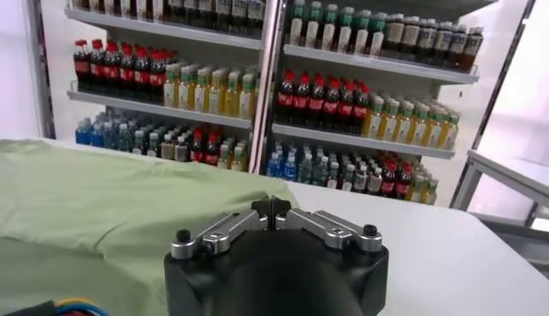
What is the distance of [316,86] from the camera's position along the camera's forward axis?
1331mm

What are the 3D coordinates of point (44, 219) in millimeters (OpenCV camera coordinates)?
(-286, 71, 345)

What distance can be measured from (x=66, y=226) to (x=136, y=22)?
3.992 feet

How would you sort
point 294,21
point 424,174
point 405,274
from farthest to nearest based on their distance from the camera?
point 424,174
point 294,21
point 405,274

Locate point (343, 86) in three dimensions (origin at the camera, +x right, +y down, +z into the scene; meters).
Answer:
(0.315, -0.360, 1.364)

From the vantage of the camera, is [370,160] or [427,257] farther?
[370,160]

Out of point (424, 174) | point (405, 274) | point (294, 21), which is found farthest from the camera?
point (424, 174)

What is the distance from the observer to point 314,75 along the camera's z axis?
1.548m

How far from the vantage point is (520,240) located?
6.948 ft

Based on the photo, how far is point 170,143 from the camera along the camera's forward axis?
4.626 ft

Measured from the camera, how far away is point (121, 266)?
0.969 ft

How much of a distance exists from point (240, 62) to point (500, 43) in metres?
1.266

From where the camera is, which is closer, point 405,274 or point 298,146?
point 405,274

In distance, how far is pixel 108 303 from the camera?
25.6 cm

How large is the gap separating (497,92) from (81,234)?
146.7 cm

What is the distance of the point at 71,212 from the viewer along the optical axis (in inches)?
14.43

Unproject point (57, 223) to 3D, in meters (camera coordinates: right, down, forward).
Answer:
(-0.267, 0.075, 0.342)

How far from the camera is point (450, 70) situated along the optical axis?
1.286 metres

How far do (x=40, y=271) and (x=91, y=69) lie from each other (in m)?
1.352

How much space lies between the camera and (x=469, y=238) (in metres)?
0.468

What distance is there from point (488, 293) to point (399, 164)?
1.178 m

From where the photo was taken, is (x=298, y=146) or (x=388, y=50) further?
(x=298, y=146)

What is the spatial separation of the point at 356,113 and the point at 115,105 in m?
1.139
